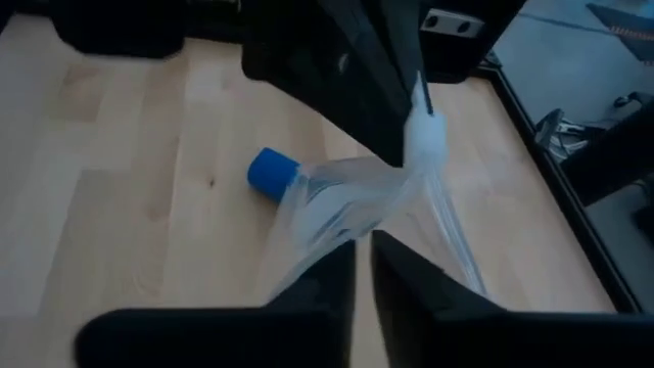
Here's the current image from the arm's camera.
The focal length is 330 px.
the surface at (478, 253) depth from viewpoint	39.7 cm.
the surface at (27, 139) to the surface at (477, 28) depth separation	16.6 cm.
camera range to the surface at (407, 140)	9.2 cm.
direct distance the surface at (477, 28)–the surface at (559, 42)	351.3 cm.
